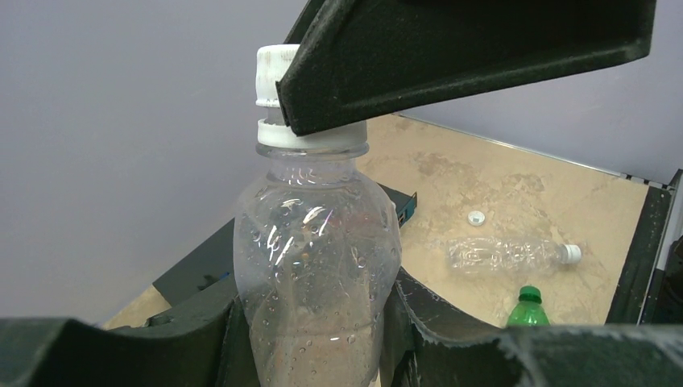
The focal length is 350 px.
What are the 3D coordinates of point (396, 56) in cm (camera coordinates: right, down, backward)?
(1.2, -3.2, -8.0)

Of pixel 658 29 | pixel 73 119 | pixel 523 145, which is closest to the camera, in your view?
pixel 73 119

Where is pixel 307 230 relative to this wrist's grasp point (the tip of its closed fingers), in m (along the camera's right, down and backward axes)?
(-0.002, -0.016, 0.063)

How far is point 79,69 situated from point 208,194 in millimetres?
316

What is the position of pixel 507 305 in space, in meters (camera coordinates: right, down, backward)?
(0.260, 0.178, -0.555)

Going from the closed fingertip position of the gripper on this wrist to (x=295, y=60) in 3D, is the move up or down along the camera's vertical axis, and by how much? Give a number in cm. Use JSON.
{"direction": "up", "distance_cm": 5.6}

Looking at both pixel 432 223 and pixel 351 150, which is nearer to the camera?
pixel 351 150

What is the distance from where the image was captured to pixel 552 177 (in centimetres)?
73.6

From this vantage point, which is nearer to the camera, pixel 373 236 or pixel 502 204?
pixel 373 236

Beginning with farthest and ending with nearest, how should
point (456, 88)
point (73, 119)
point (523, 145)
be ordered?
point (523, 145) → point (73, 119) → point (456, 88)

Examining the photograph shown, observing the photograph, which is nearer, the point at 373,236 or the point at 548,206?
the point at 373,236

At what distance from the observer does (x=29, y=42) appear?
0.446 metres

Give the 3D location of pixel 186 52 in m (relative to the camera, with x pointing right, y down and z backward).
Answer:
(-0.276, -0.246, -0.596)

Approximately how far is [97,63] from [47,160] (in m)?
0.162

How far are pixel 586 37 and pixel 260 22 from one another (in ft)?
2.341

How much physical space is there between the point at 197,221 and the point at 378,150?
46.2 cm

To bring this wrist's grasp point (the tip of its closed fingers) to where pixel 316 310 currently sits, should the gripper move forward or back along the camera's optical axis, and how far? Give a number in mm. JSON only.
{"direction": "back", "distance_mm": 61}

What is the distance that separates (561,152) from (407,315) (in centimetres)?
89.0

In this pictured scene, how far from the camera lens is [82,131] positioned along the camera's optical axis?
1.733 feet

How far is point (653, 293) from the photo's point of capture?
0.535 meters

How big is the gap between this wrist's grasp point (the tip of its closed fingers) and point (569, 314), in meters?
0.544

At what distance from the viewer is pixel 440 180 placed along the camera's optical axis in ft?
2.565

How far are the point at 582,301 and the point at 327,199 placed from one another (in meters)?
0.611

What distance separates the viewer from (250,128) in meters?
0.760

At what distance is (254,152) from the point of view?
792 mm

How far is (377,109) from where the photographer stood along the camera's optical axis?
0.083 meters

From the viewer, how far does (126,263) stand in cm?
65.1
